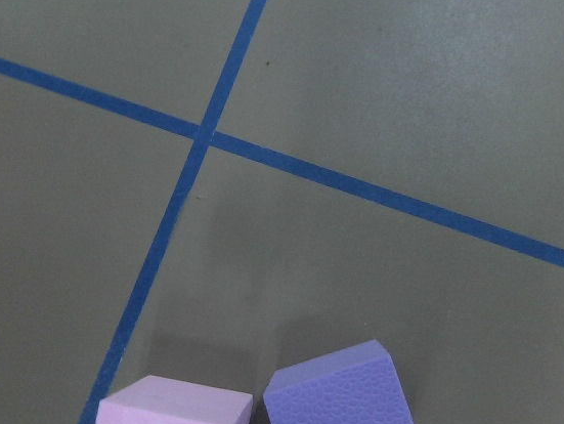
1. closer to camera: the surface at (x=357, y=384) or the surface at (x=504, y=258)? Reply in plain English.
The surface at (x=357, y=384), by the look of it.
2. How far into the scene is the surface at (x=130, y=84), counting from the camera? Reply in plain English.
The camera is 11.3 inches from the surface at (x=130, y=84).
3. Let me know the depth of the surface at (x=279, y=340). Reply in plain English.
The camera is 10.3 inches from the surface at (x=279, y=340).
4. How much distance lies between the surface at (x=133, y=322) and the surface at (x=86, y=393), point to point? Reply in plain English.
Roughly 1.9 inches.
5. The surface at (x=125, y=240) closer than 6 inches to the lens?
nope
